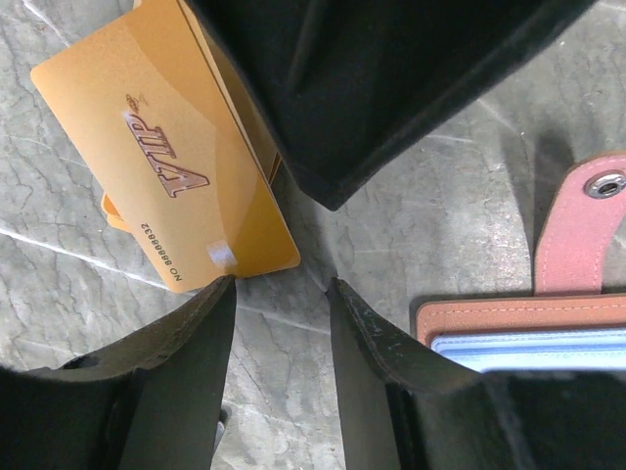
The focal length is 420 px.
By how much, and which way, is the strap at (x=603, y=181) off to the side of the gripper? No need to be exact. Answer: Roughly 3 inches to the right for the strap at (x=603, y=181).
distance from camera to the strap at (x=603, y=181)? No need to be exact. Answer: Its depth is about 4 inches.
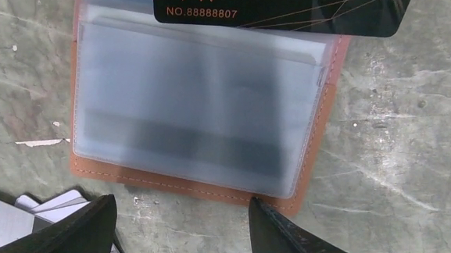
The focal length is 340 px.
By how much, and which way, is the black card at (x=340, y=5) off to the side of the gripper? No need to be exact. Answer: Roughly 2 inches to the right for the black card at (x=340, y=5).
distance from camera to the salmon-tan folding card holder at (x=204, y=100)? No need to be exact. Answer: Its depth is about 5 inches.
